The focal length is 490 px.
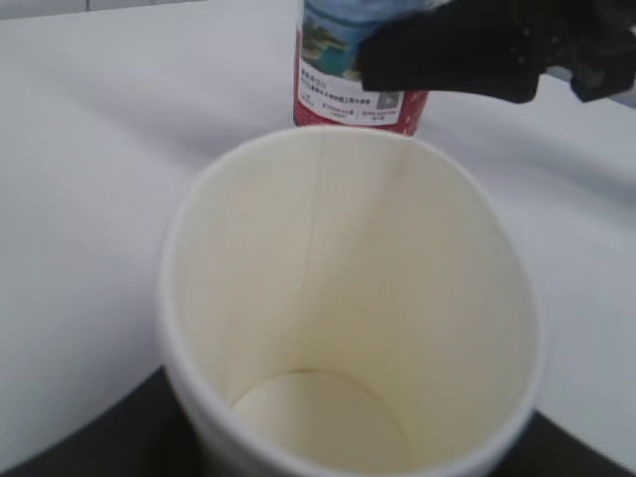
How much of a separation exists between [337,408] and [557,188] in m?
0.26

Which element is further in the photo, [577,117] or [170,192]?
[577,117]

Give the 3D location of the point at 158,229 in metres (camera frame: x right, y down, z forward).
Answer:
(-0.068, 0.003, 0.208)

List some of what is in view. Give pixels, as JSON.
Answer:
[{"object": "cup", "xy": [348, 289]}]

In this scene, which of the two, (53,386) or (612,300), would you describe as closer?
(53,386)

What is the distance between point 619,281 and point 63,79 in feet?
1.09

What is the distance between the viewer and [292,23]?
0.52 meters

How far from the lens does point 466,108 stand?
1.410 feet

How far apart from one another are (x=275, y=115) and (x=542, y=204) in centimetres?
18.1

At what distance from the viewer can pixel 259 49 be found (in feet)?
1.40

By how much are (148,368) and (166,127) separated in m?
0.16

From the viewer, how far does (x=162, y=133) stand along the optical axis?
271 millimetres

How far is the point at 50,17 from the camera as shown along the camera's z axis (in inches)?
14.53

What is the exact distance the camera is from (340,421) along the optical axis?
14.9 cm

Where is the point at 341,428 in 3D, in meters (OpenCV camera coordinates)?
(0.007, 0.062, 0.147)

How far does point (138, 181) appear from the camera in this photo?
0.23 meters

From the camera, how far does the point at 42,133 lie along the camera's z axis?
24.4 cm

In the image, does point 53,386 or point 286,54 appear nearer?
point 53,386
